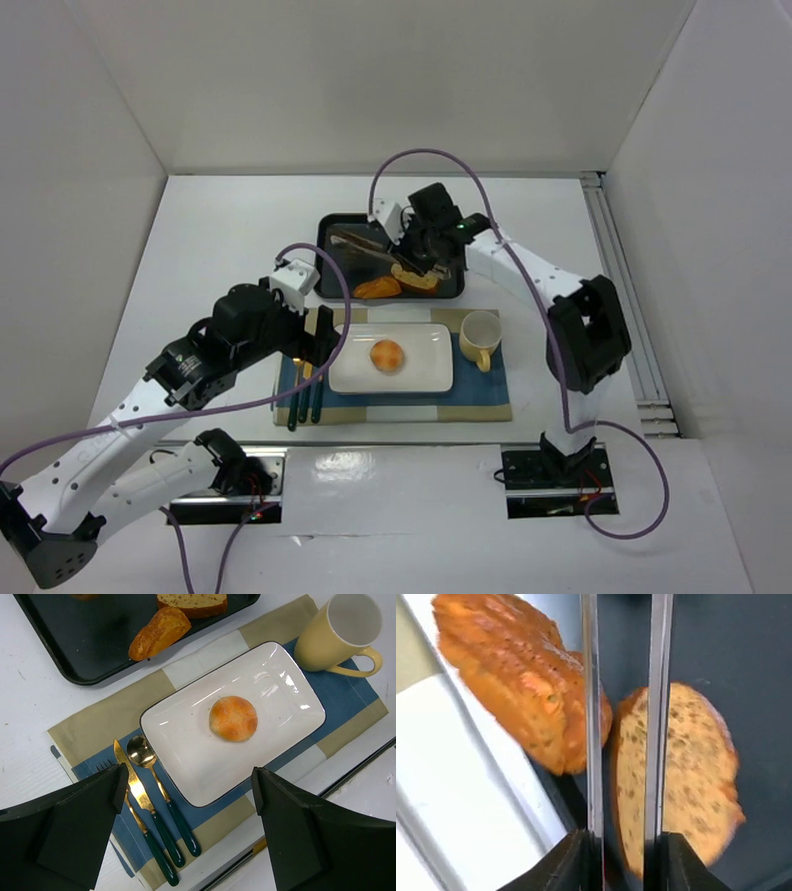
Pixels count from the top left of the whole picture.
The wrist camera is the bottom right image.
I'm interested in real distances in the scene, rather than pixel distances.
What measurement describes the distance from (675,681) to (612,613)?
5.1cm

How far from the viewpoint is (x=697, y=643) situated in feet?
0.84

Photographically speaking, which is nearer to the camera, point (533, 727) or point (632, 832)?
point (533, 727)

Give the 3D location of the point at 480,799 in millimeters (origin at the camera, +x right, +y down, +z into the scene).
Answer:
(-60, 31, 246)

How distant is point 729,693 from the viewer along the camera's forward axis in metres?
0.26

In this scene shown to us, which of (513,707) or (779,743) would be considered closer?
(513,707)

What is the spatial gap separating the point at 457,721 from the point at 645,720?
0.317 ft

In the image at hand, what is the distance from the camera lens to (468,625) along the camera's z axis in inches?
8.16

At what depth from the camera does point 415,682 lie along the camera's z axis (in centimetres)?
23.7

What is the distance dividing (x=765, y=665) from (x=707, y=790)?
84 mm

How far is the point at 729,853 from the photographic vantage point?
0.27m

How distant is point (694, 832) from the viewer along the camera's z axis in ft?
0.81

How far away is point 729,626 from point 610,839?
0.462 feet

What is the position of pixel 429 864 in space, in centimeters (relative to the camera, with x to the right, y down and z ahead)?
(-8.4, 6.3, 23.4)

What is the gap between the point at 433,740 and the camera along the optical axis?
0.790ft

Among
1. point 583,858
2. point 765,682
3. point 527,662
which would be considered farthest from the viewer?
point 765,682

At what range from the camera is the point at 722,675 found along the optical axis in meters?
0.26

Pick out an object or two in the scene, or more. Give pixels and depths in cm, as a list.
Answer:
- oval seeded bread slice [691,788]: 24.3 cm
